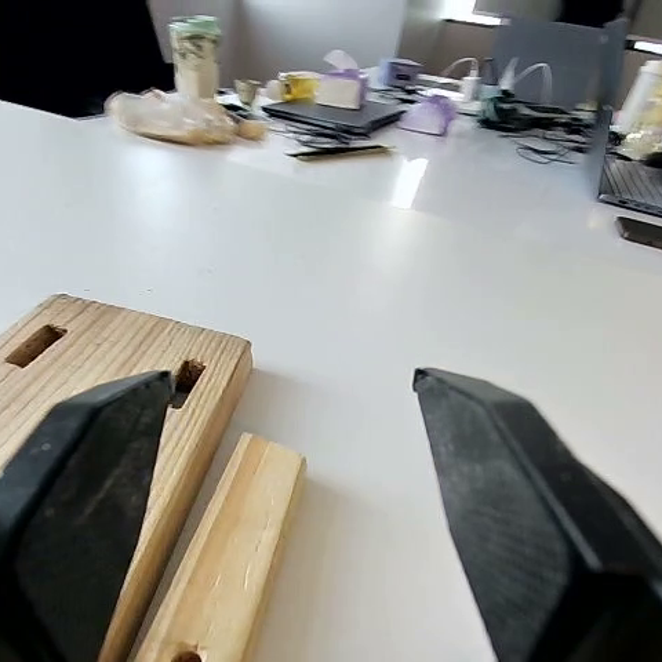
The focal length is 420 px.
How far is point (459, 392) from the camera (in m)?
0.08
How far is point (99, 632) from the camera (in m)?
0.07
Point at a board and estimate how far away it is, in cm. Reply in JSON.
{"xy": [42, 393], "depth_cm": 18.4}
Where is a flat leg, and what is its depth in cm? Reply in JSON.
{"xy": [226, 553], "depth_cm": 14.7}
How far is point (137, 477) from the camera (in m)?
0.08
